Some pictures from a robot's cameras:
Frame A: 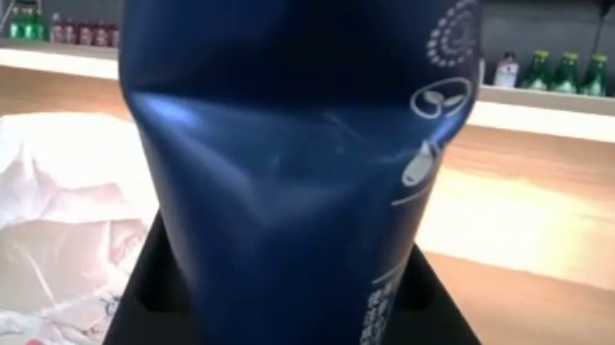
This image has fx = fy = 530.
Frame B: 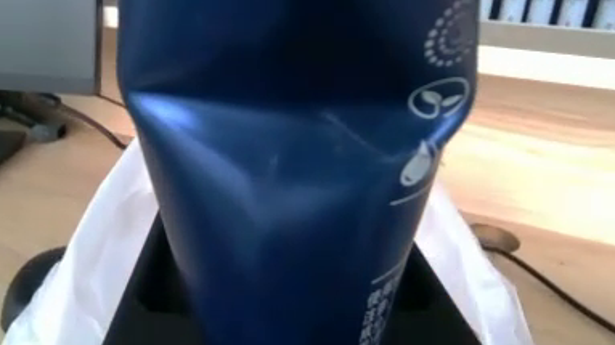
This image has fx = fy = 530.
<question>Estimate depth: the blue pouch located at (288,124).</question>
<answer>approximately 6 centimetres</answer>
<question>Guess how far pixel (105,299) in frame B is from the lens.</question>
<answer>approximately 28 centimetres</answer>
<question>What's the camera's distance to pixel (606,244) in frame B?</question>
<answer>approximately 51 centimetres</answer>
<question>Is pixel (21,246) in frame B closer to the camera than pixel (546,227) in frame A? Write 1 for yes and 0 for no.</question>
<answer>1</answer>
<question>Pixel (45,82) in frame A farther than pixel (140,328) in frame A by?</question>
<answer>approximately 55 centimetres</answer>
